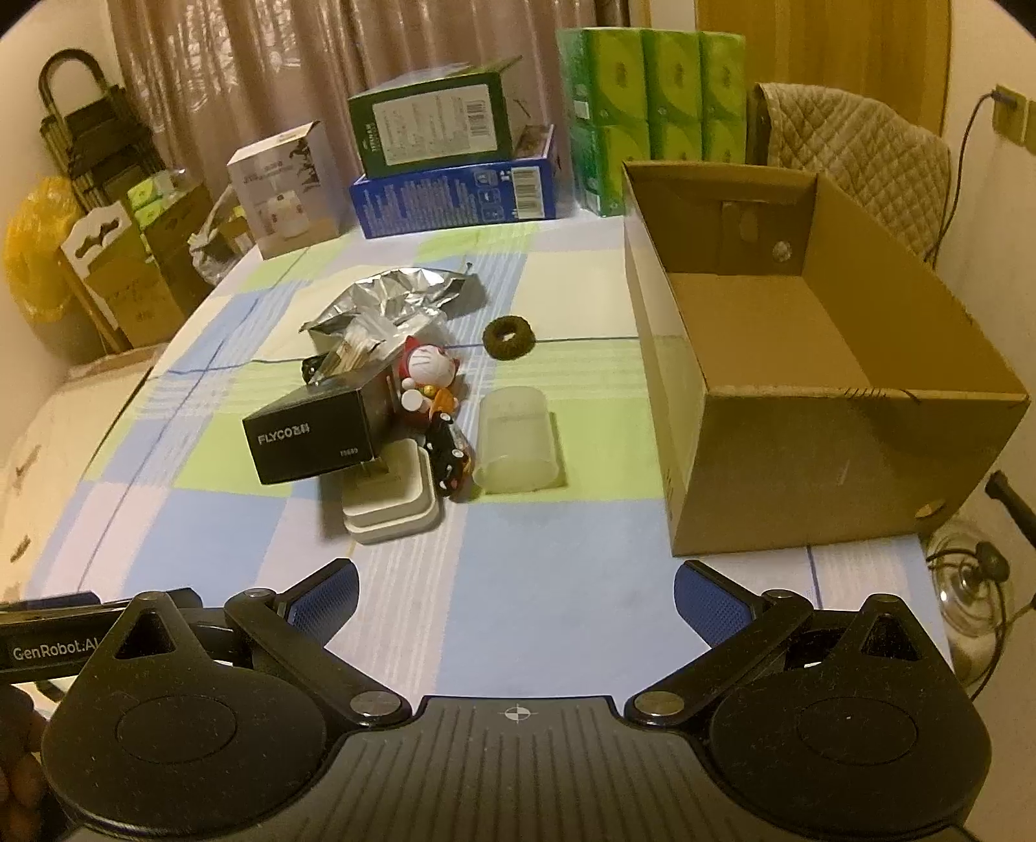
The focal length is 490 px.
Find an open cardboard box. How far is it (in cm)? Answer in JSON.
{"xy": [823, 401], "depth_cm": 17.3}
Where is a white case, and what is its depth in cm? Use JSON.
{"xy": [392, 495], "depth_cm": 30.0}
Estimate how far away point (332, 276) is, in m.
0.576
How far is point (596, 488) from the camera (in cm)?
31.8
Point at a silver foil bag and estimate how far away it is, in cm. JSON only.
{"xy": [394, 298], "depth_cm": 46.3}
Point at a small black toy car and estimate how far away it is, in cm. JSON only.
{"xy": [447, 456], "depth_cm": 32.1}
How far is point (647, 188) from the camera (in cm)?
40.6
